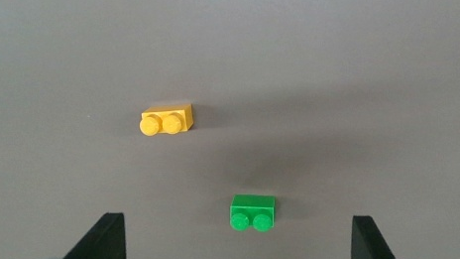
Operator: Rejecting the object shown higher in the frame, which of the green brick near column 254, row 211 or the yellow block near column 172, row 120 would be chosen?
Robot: The green brick.
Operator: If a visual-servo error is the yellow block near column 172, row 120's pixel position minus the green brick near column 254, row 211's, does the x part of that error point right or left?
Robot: Left.
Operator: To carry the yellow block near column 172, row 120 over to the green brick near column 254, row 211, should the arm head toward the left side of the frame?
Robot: No.
